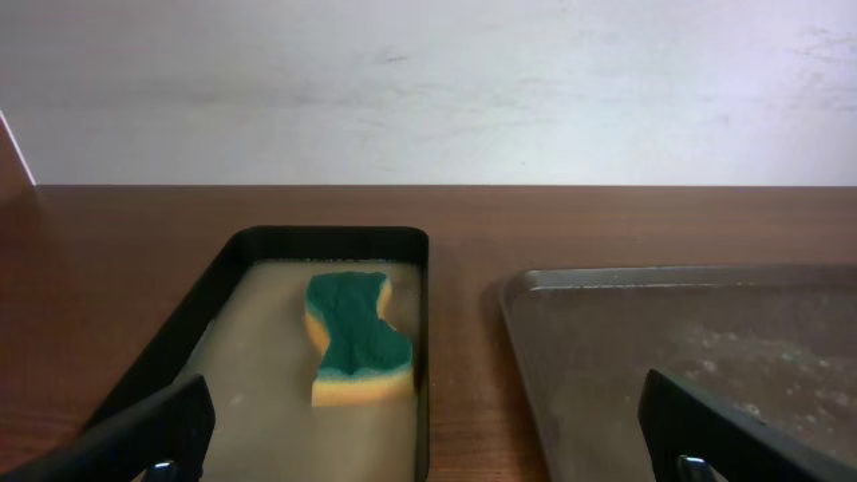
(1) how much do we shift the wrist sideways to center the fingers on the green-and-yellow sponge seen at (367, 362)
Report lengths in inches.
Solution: 1.6 inches left
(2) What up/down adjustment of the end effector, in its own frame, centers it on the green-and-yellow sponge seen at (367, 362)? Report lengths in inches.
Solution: 4.8 inches down
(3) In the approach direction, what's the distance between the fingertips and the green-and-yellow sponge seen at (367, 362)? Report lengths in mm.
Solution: Approx. 149 millimetres
